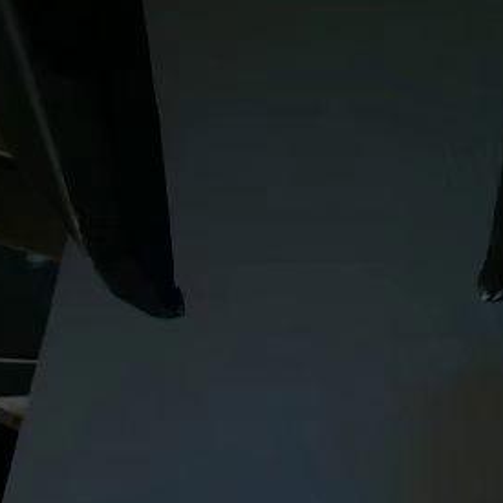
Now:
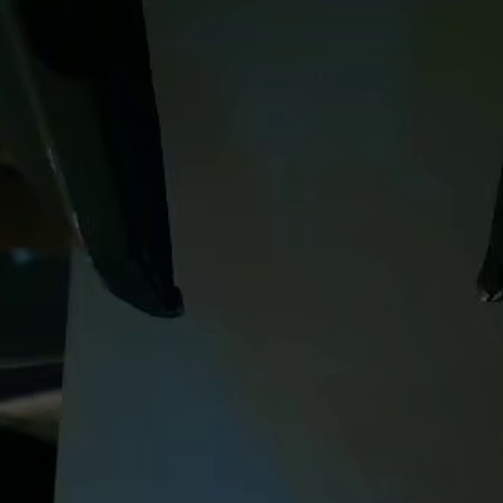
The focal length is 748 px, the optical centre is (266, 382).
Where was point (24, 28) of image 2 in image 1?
on the gripper
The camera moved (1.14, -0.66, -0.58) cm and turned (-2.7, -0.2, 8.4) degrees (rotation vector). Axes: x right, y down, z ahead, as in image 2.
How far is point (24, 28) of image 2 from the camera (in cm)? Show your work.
Same point in image 1: it moves with the camera, so can't triangulate
Estimated depth ≈ 6.2 cm
